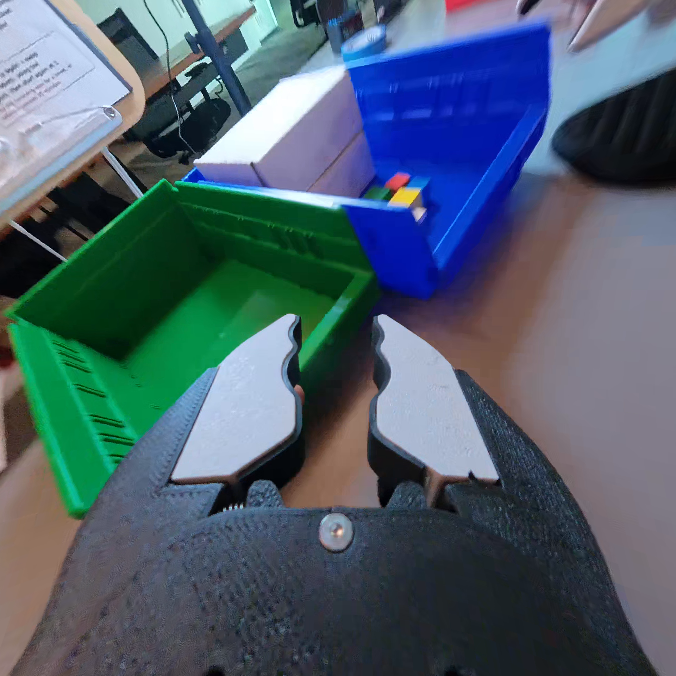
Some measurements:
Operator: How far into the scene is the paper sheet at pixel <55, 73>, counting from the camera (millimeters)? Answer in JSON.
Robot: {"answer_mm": 321}
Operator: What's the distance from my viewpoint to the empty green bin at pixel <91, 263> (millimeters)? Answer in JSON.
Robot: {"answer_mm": 305}
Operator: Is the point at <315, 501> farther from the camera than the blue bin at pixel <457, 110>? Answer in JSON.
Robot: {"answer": false}
